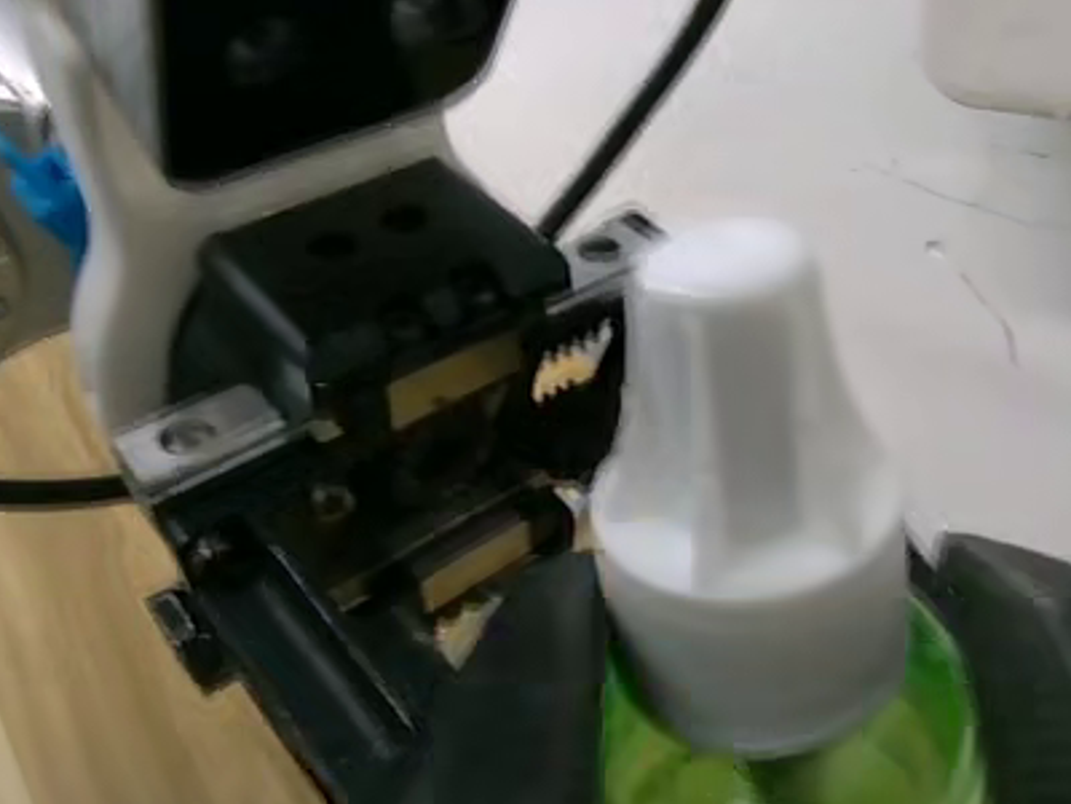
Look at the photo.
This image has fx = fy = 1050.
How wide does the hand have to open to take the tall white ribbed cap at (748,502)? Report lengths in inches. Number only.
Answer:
0.9
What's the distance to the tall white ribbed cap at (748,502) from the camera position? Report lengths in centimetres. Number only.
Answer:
7.7
